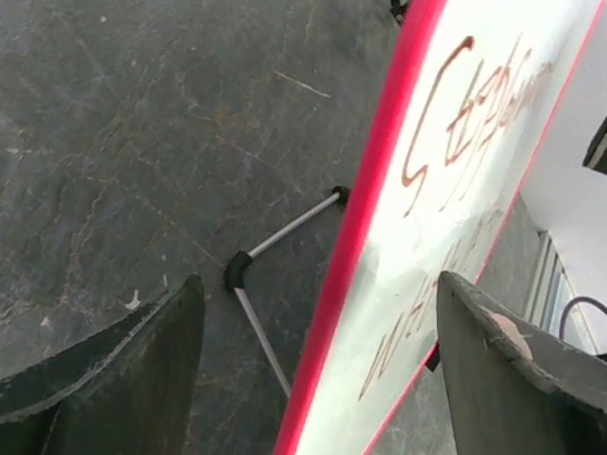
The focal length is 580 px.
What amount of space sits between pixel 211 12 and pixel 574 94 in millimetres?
552

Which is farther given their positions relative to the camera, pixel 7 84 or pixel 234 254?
pixel 234 254

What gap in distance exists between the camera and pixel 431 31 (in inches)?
4.35

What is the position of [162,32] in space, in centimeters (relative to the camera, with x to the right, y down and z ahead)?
(-8.4, -11.7, 34.5)

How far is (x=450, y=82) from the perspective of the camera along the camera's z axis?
0.14 meters

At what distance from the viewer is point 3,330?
244 millimetres

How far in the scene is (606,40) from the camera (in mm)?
690

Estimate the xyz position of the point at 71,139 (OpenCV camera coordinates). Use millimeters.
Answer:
(-114, -43, 285)

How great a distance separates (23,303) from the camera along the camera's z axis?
0.827ft

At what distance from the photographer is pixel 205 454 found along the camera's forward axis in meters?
0.31

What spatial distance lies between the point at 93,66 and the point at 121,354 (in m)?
0.25

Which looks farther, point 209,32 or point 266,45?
point 266,45

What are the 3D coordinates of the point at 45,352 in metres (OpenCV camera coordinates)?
(-0.112, 0.054, 0.255)

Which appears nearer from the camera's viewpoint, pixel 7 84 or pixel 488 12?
pixel 488 12

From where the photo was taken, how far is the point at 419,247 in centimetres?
20.3

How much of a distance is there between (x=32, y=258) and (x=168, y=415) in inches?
6.83

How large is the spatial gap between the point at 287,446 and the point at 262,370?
185 mm

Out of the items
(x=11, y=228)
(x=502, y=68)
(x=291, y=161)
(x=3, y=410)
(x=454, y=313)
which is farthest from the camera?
(x=291, y=161)

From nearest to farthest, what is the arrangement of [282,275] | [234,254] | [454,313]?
[454,313], [234,254], [282,275]

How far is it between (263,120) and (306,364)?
274 mm

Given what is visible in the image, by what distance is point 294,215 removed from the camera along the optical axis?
408mm

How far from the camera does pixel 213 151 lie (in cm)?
35.8

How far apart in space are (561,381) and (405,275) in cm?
12.9
